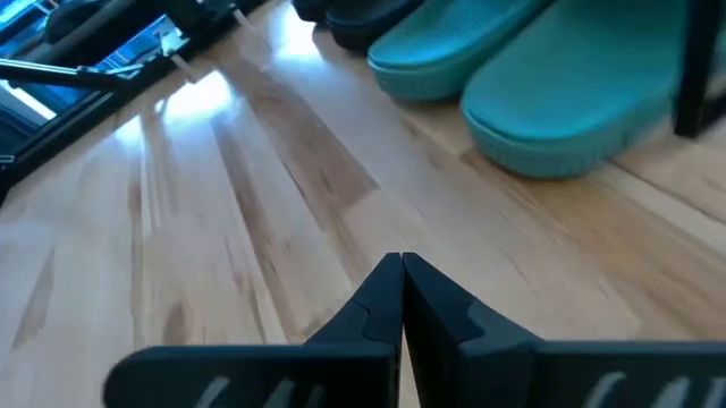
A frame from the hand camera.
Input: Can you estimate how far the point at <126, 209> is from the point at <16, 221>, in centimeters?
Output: 22.0 cm
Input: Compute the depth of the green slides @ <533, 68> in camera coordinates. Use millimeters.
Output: 186 mm.
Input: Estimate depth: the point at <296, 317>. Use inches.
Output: 7.5 in from the camera.
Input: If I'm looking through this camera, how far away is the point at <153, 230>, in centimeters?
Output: It's 29.9 cm away.
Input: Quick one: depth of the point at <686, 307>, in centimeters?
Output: 12.7 cm.
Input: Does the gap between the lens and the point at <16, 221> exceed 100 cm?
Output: No.
